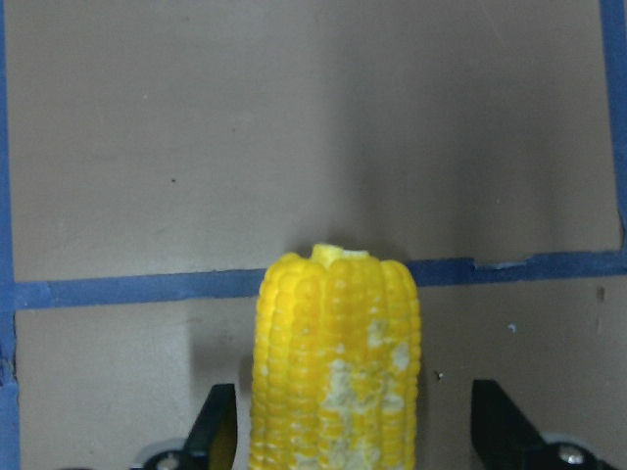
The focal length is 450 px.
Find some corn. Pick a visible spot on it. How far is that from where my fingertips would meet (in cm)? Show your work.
Where the fingertips would meet: pixel (351, 399), depth ≈ 16.0 cm
Corn: pixel (336, 364), depth ≈ 12.9 cm
Ahead = object depth - fingertip depth = 12.9 - 16.0 = -3.1 cm
Right of the fingertips ≈ -0.7 cm
Down from the fingertips ≈ -2.1 cm
Total distance = sqrt(ahead^2 + right^2 + down^2) = sqrt((-3.1)^2 + (-0.7)^2 + (-2.1)^2) = 3.8 cm
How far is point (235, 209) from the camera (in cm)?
17.4
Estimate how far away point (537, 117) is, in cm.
17.7
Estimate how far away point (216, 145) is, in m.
0.175
